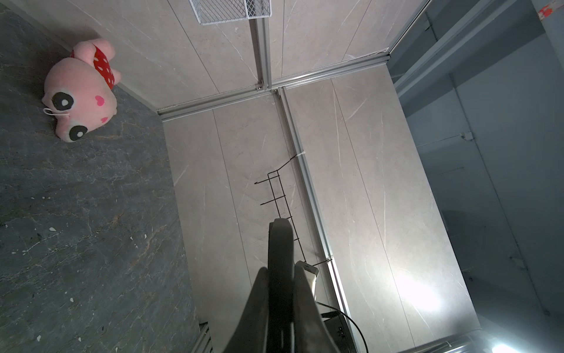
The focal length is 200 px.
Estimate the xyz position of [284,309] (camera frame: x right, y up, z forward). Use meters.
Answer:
(0.001, -0.050, 0.074)

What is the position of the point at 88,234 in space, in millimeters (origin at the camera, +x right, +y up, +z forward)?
(-345, -112, 352)

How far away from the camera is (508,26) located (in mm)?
1891

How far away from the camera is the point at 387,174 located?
77.3 centimetres

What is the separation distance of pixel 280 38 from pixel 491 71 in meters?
2.873

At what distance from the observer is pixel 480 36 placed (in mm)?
1932

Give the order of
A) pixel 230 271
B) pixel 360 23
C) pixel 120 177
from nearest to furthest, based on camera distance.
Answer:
1. pixel 120 177
2. pixel 360 23
3. pixel 230 271

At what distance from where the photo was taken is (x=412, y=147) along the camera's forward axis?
2.593 ft

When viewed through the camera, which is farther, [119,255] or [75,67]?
[119,255]

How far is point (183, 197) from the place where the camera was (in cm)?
75.0

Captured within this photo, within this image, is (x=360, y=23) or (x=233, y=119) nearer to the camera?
(x=360, y=23)

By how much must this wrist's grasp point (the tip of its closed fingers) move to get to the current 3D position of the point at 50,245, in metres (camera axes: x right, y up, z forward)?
(-0.343, -0.057, 0.199)

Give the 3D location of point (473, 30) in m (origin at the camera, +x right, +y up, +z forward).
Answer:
(1.799, 1.199, 1.843)

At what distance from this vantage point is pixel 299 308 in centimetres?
6.7

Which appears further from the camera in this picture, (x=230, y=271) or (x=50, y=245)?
(x=230, y=271)

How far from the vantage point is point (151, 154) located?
1.990 ft

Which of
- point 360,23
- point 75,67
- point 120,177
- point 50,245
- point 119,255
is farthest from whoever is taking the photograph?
point 360,23

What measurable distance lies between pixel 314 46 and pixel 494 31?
2478 millimetres

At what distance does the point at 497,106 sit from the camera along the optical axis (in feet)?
7.201

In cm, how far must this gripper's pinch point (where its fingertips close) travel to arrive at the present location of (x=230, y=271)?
71.6

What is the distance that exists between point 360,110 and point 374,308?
2.276ft

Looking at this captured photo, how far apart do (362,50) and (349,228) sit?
2.108 ft

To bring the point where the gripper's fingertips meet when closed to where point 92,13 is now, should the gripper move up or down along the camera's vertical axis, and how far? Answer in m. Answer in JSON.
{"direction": "up", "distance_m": 0.333}

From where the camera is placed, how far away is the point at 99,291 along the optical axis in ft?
1.141

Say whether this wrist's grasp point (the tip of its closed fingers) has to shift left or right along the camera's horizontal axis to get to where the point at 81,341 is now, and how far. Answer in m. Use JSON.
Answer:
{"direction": "left", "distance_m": 0.305}

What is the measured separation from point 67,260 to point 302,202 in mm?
605

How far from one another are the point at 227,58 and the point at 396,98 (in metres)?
0.678
